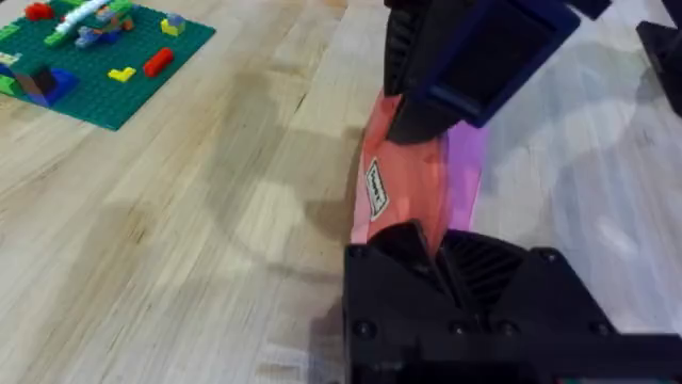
Operator: Of pixel x=258, y=172 and pixel x=515, y=59, is the latter farther from the camera?
(1) Yes (2) No
Robot: (2) No
Operator: Estimate how far from the lens pixel x=334, y=148 is.
(1) 139.1 centimetres (2) 32.2 centimetres (3) 66.9 centimetres
Robot: (2) 32.2 centimetres
Operator: Is pixel x=129, y=164 or is pixel x=337, y=110 the farther one from the camera?
(1) pixel x=129, y=164 (2) pixel x=337, y=110
Robot: (2) pixel x=337, y=110
